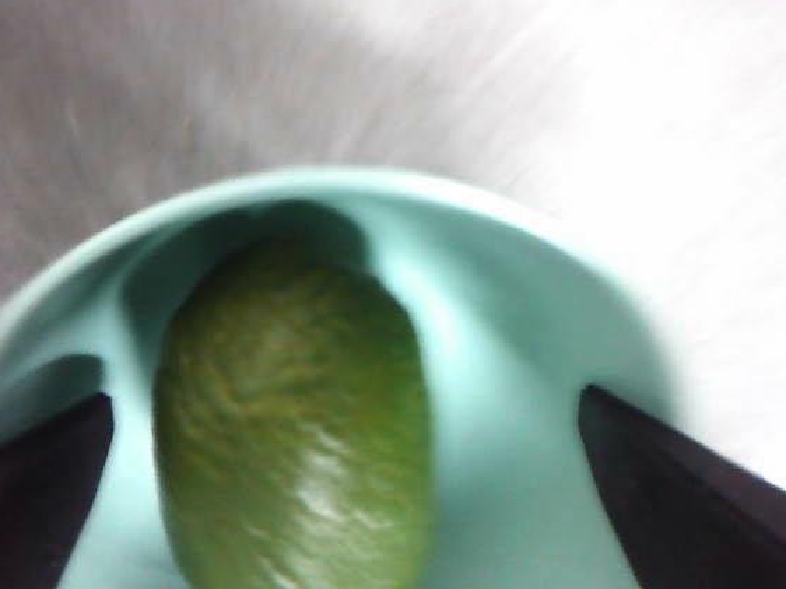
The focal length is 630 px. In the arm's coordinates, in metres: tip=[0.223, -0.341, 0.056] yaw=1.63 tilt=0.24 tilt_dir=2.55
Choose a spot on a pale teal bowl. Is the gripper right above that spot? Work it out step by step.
Pale teal bowl: at (506, 339)
Where the gripper would land: (354, 406)
Offset right in the picture ≈ 0.038 m
Offset up in the picture ≈ 0.006 m
Picture right, in the arm's axes = (cos(yaw), sin(yaw)) = (cos(1.63), sin(1.63)) = (-0.059, 0.998)
Picture up, in the arm's axes = (-sin(yaw), cos(yaw)) = (-0.998, -0.059)
Move = offset right × picture right + offset up × picture up = 0.038 × (-0.059, 0.998) + 0.006 × (-0.998, -0.059) = (-0.008, 0.038) m
Goal = tip + move = (0.223, -0.341) + (-0.008, 0.038) = (0.215, -0.303) m
Length of the move = √((-0.008)² + 0.038²) = 0.039 m
Lined up (within 0.02 m)? 0.039 ≥ 0.02, so no
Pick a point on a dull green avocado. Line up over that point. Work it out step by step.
Dull green avocado: at (294, 437)
Where the gripper would land: (354, 406)
Offset right in the picture ≈ -0.012 m
Offset up in the picture ≈ 0.003 m
Picture right, in the arm's axes = (cos(yaw), sin(yaw)) = (cos(1.63), sin(1.63)) = (-0.059, 0.998)
Picture up, in the arm's axes = (-sin(yaw), cos(yaw)) = (-0.998, -0.059)
Move = offset right × picture right + offset up × picture up = -0.012 × (-0.059, 0.998) + 0.003 × (-0.998, -0.059) = (-0.002, -0.012) m
Goal = tip + move = (0.223, -0.341) + (-0.002, -0.012) = (0.221, -0.353) m
Length of the move = √((-0.002)² + (-0.012)²) = 0.012 m
Lined up before the move (within 0.02 m)? 0.012 < 0.02, so yes
